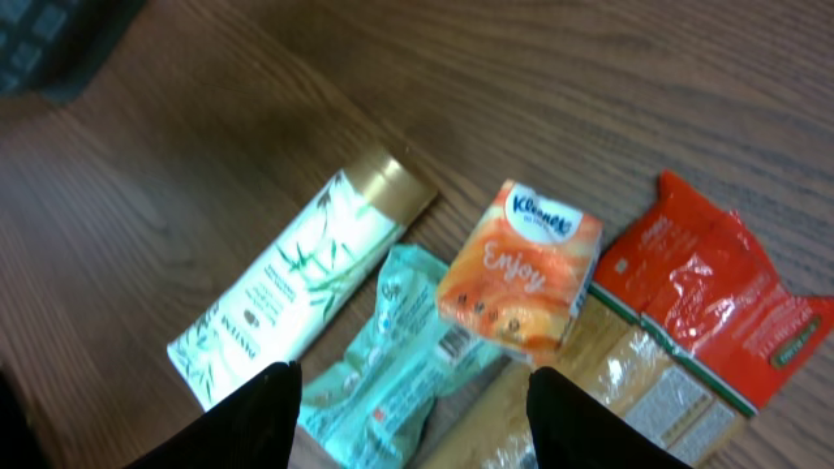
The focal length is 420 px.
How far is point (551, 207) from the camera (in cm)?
20.3
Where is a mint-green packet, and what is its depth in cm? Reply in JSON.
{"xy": [415, 357], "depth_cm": 21.2}
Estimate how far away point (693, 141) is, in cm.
20.8
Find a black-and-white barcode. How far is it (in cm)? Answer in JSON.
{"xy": [456, 344], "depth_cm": 21.0}
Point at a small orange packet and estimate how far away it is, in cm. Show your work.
Location: (514, 285)
Edges: (488, 339), (557, 202)
Size in pixels = √((557 − 488)² + (339 − 202)²) = 153 px
True size ≈ 7.4 cm
Distance from the camera = focal length × true size ÷ size in pixels = 420 × 7.4 ÷ 153 = 20.3 cm
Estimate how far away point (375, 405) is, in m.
0.21
